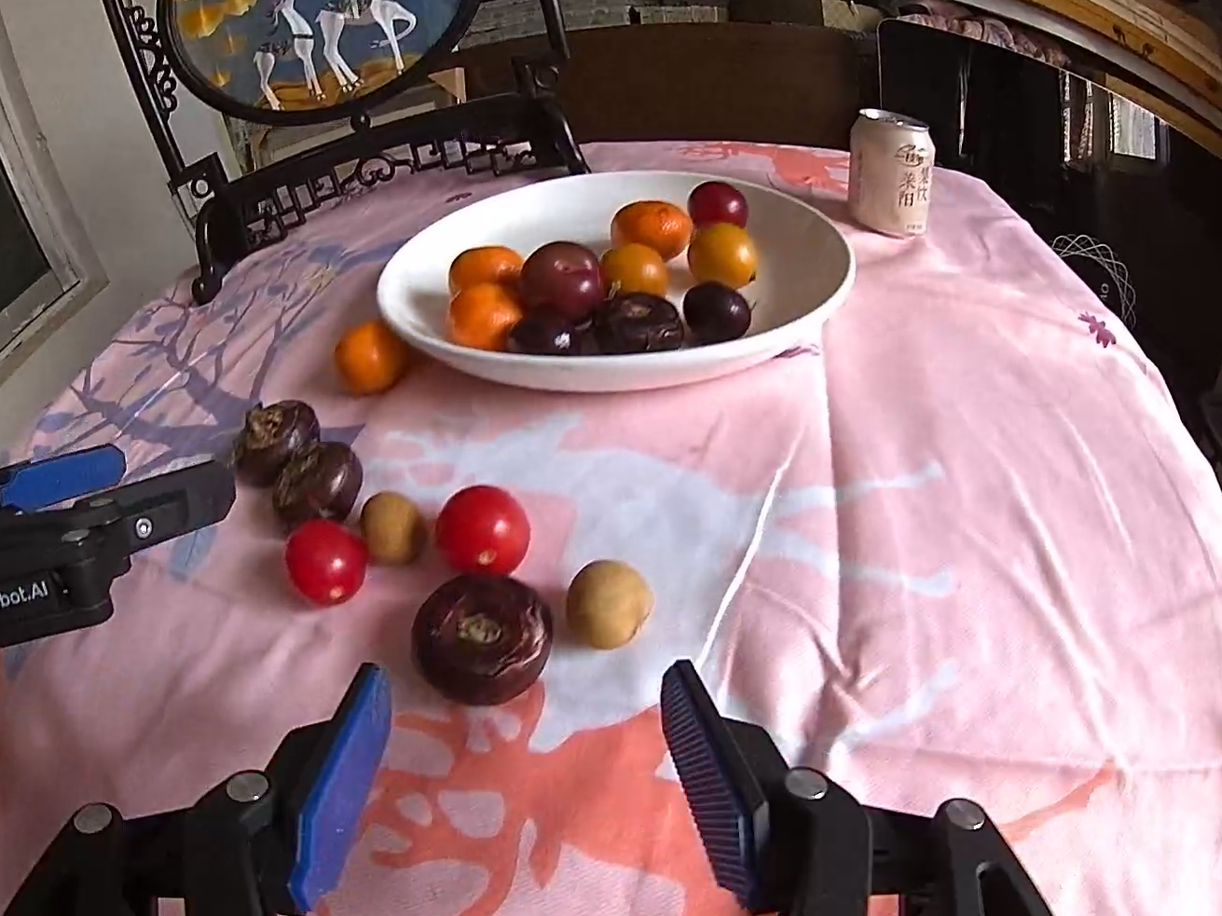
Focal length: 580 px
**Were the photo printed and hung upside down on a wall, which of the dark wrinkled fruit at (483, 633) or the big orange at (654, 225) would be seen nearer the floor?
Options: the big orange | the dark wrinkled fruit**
the big orange

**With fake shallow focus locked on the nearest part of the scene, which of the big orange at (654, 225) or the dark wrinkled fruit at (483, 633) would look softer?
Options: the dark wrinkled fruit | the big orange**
the big orange

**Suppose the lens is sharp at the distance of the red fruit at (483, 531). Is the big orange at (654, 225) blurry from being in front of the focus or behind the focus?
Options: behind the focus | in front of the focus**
behind the focus

